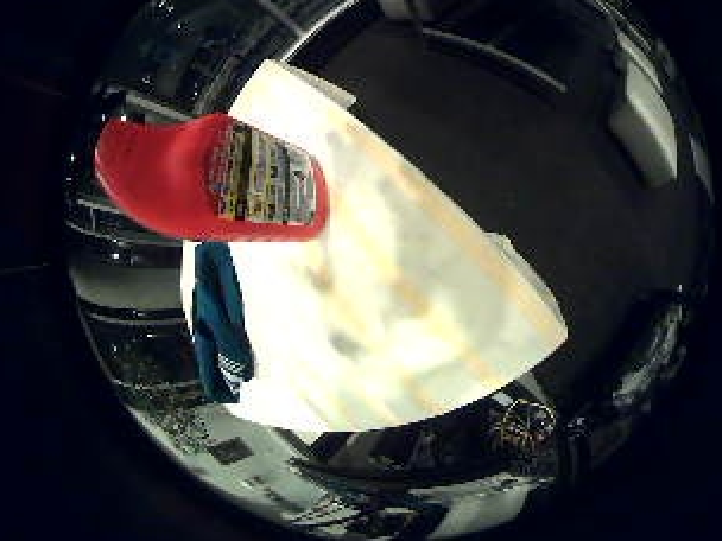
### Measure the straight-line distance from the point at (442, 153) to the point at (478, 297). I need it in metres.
The distance is about 0.786 m.

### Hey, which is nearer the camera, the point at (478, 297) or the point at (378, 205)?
The point at (478, 297).

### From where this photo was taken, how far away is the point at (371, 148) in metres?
Looks like 0.150 m.

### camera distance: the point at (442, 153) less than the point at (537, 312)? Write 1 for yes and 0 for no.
0

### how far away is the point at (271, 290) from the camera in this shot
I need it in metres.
The point at (271, 290) sits about 0.262 m away.

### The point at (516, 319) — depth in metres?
The camera is 0.111 m from the point at (516, 319).

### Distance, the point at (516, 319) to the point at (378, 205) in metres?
About 0.154 m, straight-line.

